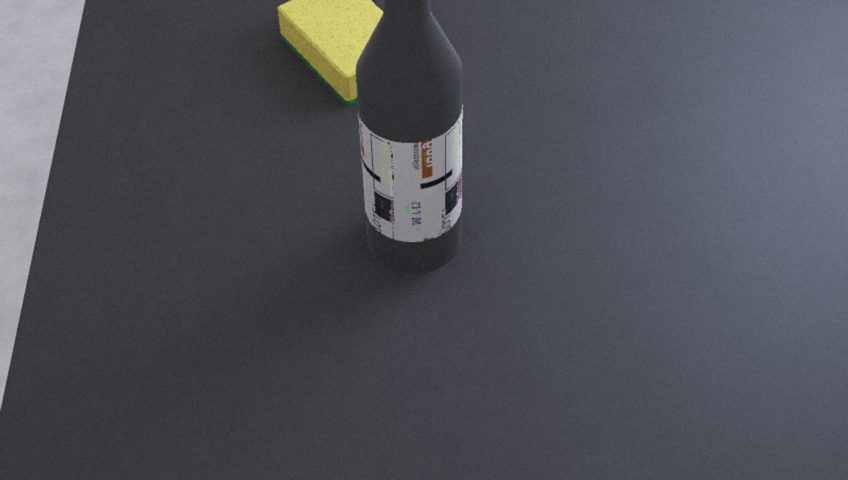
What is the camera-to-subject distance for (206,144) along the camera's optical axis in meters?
1.212

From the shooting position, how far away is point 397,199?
1.051 m

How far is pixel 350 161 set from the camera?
3.925ft

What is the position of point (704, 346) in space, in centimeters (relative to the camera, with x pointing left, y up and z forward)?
(-21.3, -8.1, 106.8)

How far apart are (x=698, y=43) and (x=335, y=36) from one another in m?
0.331

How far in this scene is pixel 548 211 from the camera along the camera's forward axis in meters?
1.157

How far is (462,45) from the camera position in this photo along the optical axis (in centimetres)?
128.6

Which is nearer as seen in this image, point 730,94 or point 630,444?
point 630,444

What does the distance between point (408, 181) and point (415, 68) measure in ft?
0.338

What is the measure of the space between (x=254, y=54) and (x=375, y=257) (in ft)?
0.875

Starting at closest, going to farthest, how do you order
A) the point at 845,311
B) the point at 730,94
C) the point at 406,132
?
the point at 406,132 < the point at 845,311 < the point at 730,94

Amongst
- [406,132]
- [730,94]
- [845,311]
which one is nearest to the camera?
[406,132]

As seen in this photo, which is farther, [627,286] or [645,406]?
[627,286]

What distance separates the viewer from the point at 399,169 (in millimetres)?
1024

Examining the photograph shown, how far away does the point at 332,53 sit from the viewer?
1226mm

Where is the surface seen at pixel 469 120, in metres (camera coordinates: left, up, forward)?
(-0.040, 0.104, 1.225)

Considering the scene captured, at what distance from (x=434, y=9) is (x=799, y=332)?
1.531 ft

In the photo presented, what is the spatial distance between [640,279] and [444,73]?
25.3 cm

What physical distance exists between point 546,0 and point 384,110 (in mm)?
394

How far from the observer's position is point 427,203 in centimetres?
105.5

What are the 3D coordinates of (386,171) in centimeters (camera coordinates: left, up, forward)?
(2.7, 5.0, 103.1)

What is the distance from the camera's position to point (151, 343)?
107.8cm
